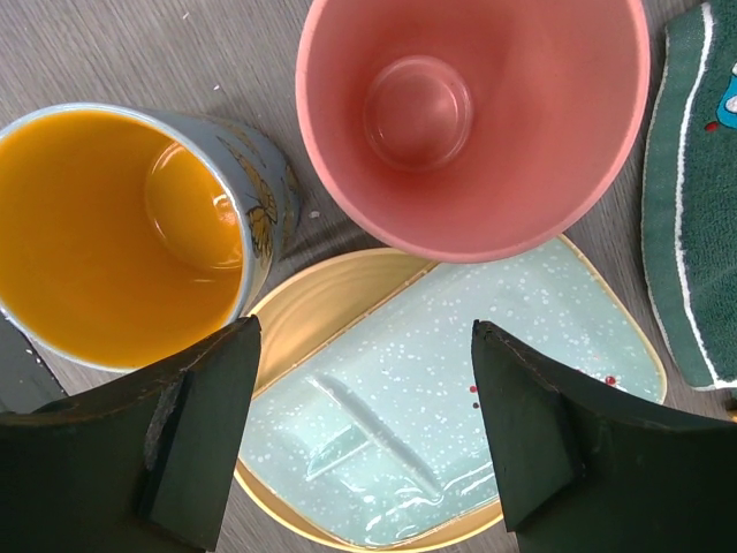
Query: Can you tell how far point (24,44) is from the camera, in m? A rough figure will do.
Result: 0.22 meters.
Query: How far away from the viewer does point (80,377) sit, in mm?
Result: 275 millimeters.
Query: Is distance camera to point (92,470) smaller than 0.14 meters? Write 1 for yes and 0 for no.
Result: 1
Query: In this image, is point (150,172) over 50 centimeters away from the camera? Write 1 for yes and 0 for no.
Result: 0
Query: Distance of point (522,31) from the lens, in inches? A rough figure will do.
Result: 6 inches.
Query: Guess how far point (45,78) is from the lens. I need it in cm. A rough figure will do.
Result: 23 centimeters.
